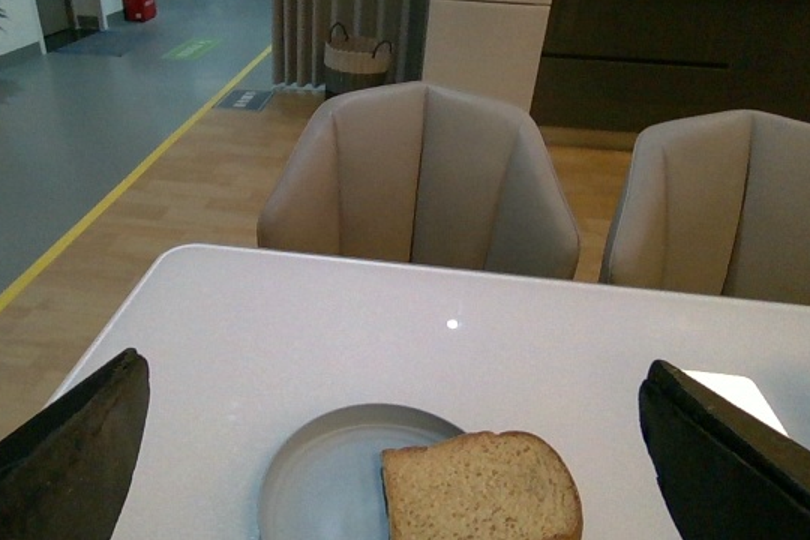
Next target the bread @ (482, 503): what gripper-frame move gets the fingertips there? Answer: 0.095 metres to the right; 0.299 metres down; 0.198 metres forward
what is distance of the plate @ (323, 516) to the camera Answer: 0.456 metres
In the image, to point at the plate, up or down for the end effector? Answer: Down
Is the plate rightward of where the gripper currently is? Write 1 for yes and 0 for no. Answer: 0
